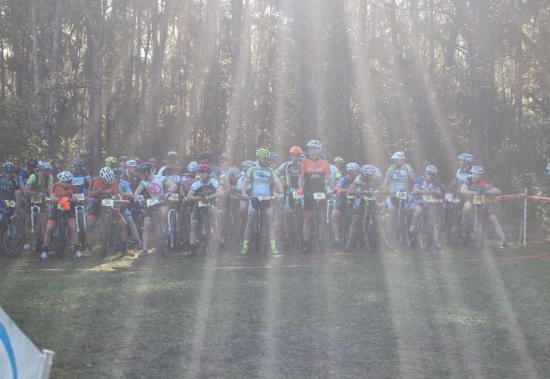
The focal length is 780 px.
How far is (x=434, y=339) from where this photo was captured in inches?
292

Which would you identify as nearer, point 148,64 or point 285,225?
point 285,225

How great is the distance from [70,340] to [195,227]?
8126mm

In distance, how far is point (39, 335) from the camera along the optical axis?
7.58 meters

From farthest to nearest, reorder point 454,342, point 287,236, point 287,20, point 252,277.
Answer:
point 287,20 > point 287,236 > point 252,277 > point 454,342

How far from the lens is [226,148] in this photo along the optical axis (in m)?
36.9

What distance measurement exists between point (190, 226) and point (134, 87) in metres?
25.7

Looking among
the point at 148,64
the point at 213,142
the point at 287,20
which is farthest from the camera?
the point at 148,64

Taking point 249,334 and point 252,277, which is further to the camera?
point 252,277

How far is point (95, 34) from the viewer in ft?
95.6

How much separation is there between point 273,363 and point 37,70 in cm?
2890

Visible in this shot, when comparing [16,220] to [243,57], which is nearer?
[16,220]

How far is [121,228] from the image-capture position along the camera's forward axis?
50.3ft

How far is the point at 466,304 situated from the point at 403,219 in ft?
24.4

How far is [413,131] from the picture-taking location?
26359 mm

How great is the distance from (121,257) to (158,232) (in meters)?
0.93

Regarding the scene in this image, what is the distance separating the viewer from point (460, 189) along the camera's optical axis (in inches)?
653

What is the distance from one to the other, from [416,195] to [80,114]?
31.9 meters

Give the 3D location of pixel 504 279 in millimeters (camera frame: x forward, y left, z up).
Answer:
(11359, -3355, -1316)

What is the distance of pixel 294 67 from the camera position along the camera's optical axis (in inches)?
1068

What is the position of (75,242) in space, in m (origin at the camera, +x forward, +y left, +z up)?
(14.80, 3.81, -1.01)

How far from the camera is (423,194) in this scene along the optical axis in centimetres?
1603

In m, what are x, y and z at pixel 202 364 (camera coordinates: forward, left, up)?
(6.54, 0.61, -1.47)
